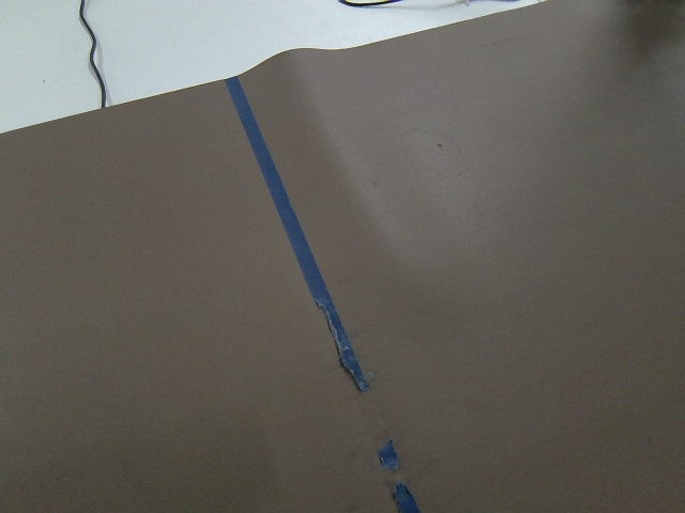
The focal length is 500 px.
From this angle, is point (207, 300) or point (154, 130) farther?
point (154, 130)

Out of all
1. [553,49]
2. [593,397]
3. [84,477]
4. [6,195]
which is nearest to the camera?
[84,477]

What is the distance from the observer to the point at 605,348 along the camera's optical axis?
0.939 ft

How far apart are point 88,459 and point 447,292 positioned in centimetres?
21.5

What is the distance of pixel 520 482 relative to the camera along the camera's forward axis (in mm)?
251

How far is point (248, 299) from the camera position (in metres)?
0.29

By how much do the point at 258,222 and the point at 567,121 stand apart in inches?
9.54

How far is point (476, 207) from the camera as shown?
1.090 ft

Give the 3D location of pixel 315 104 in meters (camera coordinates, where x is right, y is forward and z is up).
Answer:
(-0.021, 0.372, 0.116)

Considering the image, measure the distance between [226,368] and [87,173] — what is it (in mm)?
171

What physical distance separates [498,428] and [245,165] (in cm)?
22.9

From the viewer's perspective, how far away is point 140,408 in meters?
0.26

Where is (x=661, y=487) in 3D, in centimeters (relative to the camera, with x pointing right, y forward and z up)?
(16.2, 25.2, -11.7)

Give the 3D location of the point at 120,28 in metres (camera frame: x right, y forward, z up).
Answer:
(-0.251, 0.559, 0.261)

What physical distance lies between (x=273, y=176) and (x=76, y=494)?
213mm

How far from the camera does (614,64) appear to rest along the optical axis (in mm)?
405

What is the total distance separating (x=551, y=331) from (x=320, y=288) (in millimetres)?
138

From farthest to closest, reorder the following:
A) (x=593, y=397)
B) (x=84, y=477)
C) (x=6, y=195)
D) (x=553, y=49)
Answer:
1. (x=553, y=49)
2. (x=6, y=195)
3. (x=593, y=397)
4. (x=84, y=477)

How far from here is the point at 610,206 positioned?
33.5 cm

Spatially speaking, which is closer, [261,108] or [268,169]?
[268,169]

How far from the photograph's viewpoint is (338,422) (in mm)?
263

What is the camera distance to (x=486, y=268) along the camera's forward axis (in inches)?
12.21

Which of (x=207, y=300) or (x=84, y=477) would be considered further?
(x=207, y=300)
